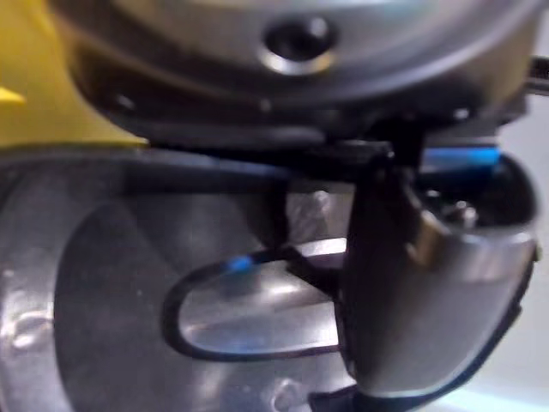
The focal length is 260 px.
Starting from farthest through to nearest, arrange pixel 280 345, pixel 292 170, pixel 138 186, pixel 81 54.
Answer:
1. pixel 280 345
2. pixel 292 170
3. pixel 138 186
4. pixel 81 54

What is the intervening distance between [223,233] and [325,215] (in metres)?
0.04

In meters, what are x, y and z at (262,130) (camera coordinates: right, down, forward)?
(-0.006, -0.023, 0.063)

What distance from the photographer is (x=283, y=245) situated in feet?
0.37

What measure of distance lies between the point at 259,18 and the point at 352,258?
0.05 meters

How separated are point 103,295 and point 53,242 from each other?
21 millimetres

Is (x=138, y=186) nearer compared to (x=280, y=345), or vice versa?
(x=138, y=186)

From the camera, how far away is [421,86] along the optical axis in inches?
1.97

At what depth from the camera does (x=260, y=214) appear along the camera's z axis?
0.10m

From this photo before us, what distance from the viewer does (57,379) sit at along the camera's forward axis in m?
0.07

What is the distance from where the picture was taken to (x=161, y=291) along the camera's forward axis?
0.09 metres

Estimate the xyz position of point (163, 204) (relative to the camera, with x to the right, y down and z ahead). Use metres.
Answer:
(-0.034, -0.005, 0.072)

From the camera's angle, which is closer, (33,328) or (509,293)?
(509,293)

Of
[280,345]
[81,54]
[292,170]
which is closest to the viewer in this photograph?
[81,54]

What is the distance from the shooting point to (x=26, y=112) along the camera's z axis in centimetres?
6.2

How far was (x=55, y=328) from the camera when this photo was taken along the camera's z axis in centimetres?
7.3

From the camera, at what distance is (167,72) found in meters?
0.04

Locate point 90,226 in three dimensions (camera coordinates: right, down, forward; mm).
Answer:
(-52, 1, 69)

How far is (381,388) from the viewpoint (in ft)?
0.23

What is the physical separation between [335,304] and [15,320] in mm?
88

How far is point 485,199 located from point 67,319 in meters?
0.11
